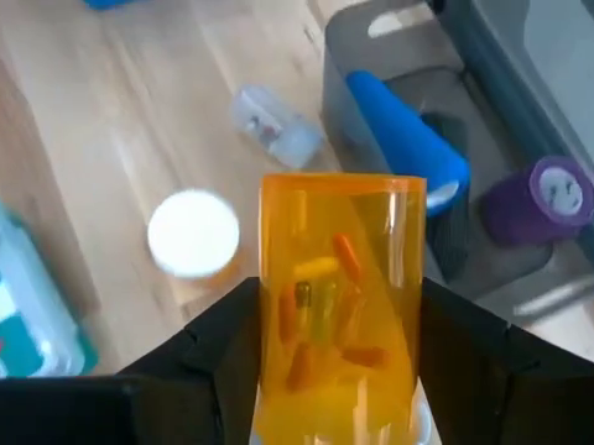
Which direction, right or left, would the orange bottle @ (340,291) need to go to end up on the other side of the purple roll @ (541,197) as seen by the camera? right
Sweeping a vertical line from the image's left edge toward its right, would it reach the blue roll @ (406,140) before the purple roll @ (541,197)? yes
If the arm drove the camera straight at either of the blue roll @ (406,140) or the orange bottle @ (340,291) at the same speed, which would leave more time to stop before impact? the blue roll
Is the sign of range_to(the purple roll @ (541,197)) minus range_to(the orange bottle @ (340,291)) negative or positive? positive
Measuring x from the photo's centre, increasing to the left, is the blue roll @ (406,140)'s horizontal error positive or negative? negative
